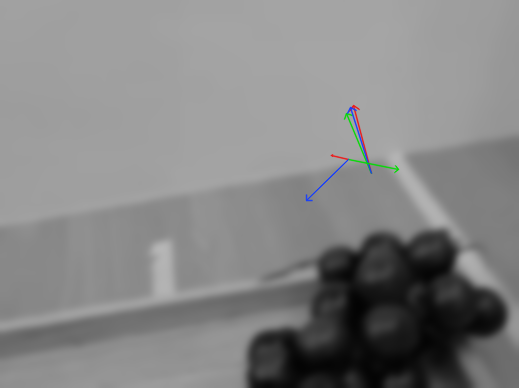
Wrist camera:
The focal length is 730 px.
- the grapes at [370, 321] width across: 0.020 m.
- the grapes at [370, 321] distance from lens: 0.259 m.
